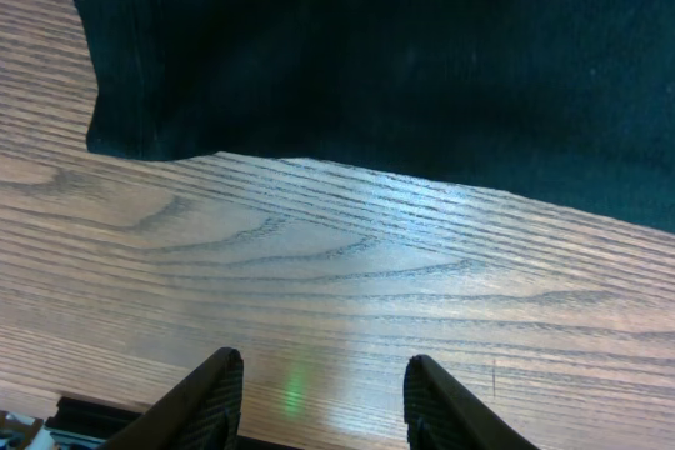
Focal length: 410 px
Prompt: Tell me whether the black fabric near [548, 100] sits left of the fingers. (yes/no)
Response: no

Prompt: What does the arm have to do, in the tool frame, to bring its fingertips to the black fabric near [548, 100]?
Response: 50 mm right, then 58 mm up, then 22 mm forward

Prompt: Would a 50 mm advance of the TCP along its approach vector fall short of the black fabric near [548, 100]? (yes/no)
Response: no

